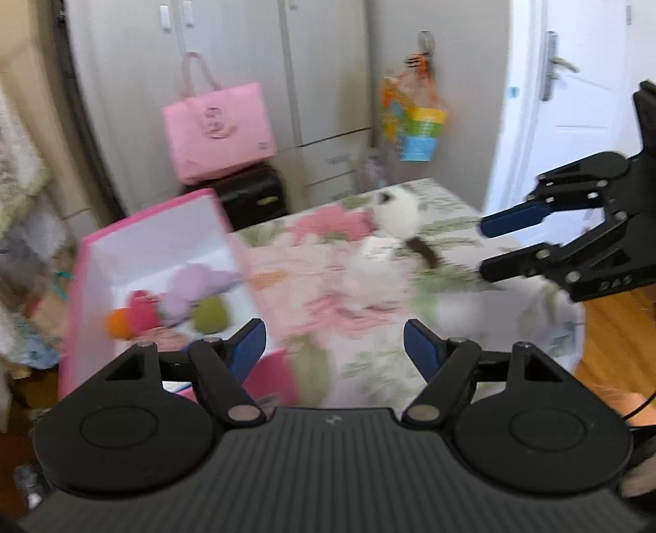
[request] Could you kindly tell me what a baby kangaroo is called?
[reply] A joey
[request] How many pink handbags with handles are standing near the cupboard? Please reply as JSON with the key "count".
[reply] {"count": 1}
[request] Between the spot at (400, 215) and the colourful bag at (414, 119), which is further from where the shot was taken?
[reply] colourful bag
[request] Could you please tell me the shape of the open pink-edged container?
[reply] Rectangular
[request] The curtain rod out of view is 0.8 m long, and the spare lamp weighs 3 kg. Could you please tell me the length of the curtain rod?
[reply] The curtain rod is 0.8 m long.
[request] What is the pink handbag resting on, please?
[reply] A black bag or case
[request] For the log: distance between the spot at pixel (390, 96) and the colourful bag at (414, 119), in millimetres? Leave out the unit.
[reply] 174
[request] Check if the white door at (574, 123) is closer to camera than the lilac plush at (197, 283). Return a boolean.
[reply] False
[request] What's the camera depth reading for the box at (88, 263), in millimetres? Leave out the unit.
[reply] 312
